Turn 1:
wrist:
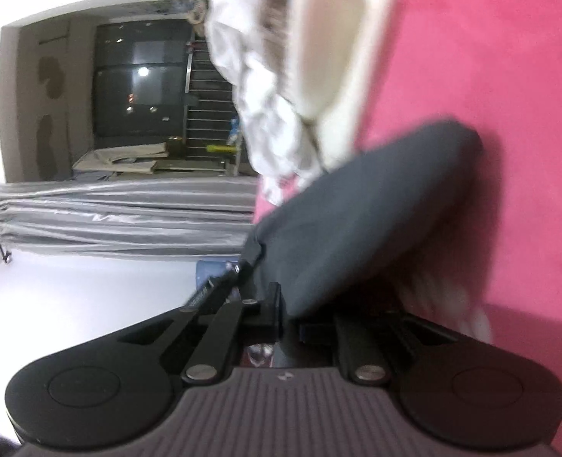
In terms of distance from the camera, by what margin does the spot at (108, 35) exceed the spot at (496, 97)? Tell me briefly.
The gap is 228 cm.
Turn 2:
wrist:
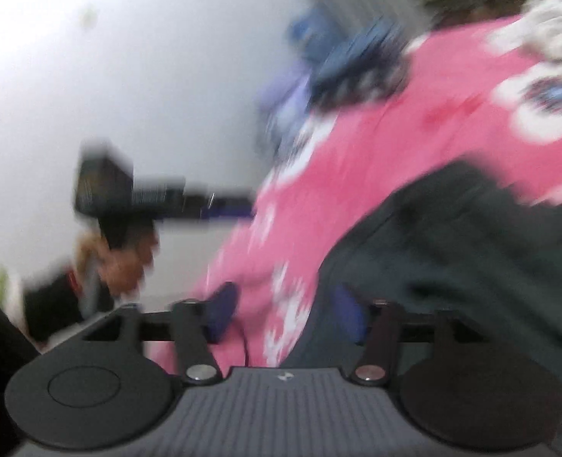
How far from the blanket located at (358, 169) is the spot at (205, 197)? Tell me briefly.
I'd say 27 cm.
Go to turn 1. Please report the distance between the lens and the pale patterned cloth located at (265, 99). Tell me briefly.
It's roughly 40 cm from the lens.
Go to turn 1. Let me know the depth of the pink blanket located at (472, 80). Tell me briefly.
The camera is 12 cm from the pink blanket located at (472, 80).
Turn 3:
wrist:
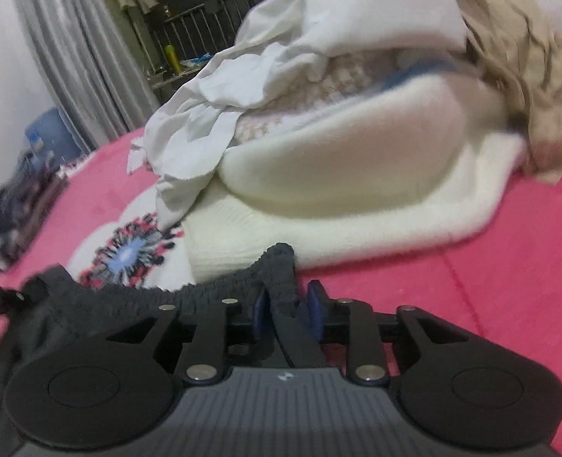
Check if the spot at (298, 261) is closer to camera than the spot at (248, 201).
Yes.
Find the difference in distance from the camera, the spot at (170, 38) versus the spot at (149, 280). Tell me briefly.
My estimate is 233 cm.
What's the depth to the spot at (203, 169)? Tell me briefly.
The depth is 22 cm.
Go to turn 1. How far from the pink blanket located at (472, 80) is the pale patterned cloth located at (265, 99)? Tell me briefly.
roughly 33 cm
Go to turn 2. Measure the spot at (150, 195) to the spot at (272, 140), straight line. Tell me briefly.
Straight line: 94 cm.
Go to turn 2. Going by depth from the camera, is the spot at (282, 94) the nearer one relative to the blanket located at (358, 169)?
No.
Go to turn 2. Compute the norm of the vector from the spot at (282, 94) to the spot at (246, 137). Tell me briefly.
They're about 42 cm apart.
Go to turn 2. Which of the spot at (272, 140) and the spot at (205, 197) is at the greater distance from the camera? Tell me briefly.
That would be the spot at (272, 140).
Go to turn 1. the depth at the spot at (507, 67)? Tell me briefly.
Looks like 9 cm.
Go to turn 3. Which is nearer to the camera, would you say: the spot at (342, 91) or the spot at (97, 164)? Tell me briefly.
The spot at (342, 91) is nearer.
